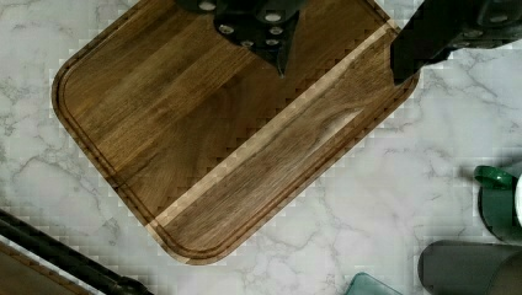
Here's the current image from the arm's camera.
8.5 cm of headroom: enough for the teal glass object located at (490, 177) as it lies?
yes

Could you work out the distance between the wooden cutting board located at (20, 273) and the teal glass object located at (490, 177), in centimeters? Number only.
53.1

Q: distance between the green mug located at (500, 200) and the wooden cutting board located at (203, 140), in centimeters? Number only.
35.1

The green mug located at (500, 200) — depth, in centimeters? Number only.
43.3

